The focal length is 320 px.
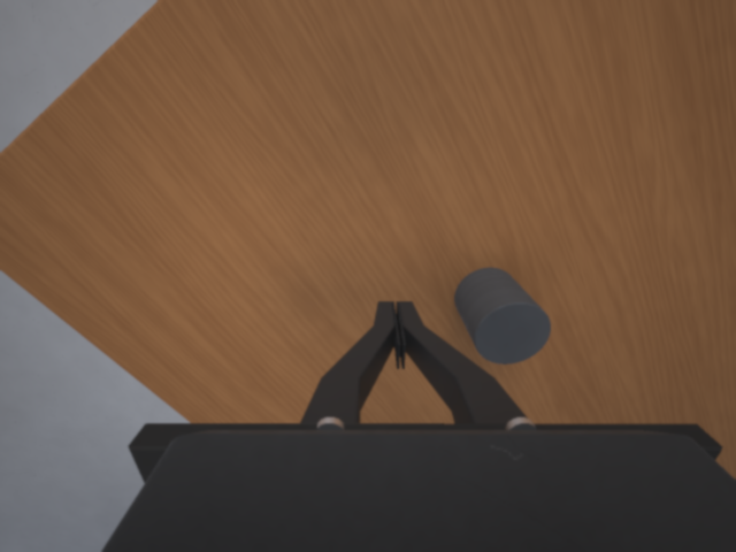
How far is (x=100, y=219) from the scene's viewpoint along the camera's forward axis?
5.44 inches

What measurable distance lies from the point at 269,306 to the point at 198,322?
3.9 cm

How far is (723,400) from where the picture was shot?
0.614 ft

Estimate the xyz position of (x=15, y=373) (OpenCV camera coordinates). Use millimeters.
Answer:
(-1104, 304, 995)

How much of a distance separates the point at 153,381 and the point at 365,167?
0.543ft

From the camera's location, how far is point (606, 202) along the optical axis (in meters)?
0.14

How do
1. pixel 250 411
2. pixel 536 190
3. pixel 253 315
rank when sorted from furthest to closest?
pixel 250 411 → pixel 253 315 → pixel 536 190

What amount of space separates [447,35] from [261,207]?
95 millimetres

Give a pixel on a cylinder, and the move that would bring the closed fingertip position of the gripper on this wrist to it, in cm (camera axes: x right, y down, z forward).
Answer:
(500,316), offset (4.0, 0.1, -0.3)

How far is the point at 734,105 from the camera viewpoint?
0.394 ft

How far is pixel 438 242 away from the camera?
0.14 meters

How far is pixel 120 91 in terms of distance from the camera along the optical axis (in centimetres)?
11.7

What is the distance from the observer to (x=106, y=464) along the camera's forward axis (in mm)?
1188

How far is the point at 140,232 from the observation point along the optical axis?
0.462 ft

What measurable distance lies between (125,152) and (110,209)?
0.03 meters

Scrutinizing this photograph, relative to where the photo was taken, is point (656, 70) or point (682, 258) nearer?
point (656, 70)

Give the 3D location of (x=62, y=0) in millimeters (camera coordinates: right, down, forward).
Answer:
(-576, -520, 600)

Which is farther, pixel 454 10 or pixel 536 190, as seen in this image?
pixel 536 190
